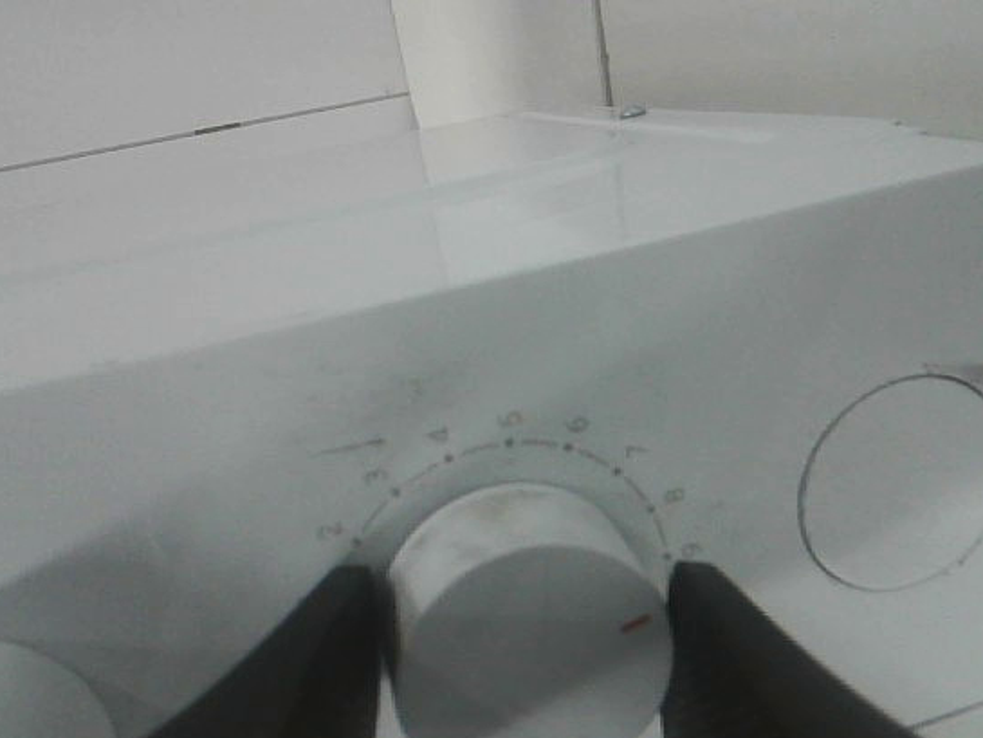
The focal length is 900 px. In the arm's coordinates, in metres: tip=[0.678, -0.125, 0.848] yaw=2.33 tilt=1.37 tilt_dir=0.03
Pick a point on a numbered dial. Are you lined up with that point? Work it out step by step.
Numbered dial: at (527, 632)
Going straight down, the gripper lands at: (510, 632)
Gap right in the image ≈ 0.002 m
Gap up in the image ≈ 0.012 m
Image right, in the arm's axes = (cos(yaw), sin(yaw)) = (cos(2.33), sin(2.33)) = (-0.688, 0.725)
Image up, in the arm's axes = (-sin(yaw), cos(yaw)) = (-0.725, -0.688)
Move = gap right × image right + gap up × image up = 0.002 × (-0.688, 0.725) + 0.012 × (-0.725, -0.688) = (-0.010, -0.007) m
Target = tip + move = (0.678, -0.125) + (-0.010, -0.007) = (0.668, -0.132) m
Distance to move = √((-0.010)² + (-0.007)²) = 0.012 m
Lined up (within 0.02 m)? 0.012 < 0.02, so yes
